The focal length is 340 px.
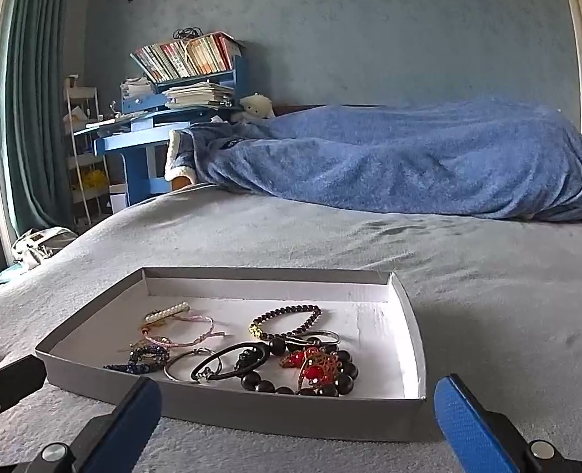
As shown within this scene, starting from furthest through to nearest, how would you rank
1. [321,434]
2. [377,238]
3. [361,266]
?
[377,238] → [361,266] → [321,434]

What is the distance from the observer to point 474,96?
1484mm

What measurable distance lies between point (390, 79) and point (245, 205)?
1170mm

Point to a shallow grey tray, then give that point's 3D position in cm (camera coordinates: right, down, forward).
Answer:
(299,422), at (0.5, 10.6, 17.5)

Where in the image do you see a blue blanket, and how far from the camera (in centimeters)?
[405, 161], 91.7 centimeters

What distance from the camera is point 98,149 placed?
155.7cm

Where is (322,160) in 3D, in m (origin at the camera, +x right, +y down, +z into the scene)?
(0.095, -0.230, 1.016)

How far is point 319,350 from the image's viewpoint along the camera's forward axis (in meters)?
0.239

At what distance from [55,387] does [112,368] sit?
0.193 ft

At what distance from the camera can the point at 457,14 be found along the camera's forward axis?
137.2 centimetres

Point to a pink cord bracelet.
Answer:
[182,328]

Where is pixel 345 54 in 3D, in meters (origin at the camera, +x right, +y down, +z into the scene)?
(0.277, -0.966, 1.598)

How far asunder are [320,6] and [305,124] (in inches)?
35.02

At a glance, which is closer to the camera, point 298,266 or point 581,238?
point 298,266

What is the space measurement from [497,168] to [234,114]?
1.298 m

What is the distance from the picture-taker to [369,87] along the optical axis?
63.74 inches

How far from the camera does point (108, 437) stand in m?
0.067

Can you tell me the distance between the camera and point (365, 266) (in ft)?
1.536

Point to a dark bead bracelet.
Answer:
[285,320]

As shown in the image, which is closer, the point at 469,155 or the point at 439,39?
the point at 469,155

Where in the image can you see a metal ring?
(188, 364)

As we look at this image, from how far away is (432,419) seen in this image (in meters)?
0.186
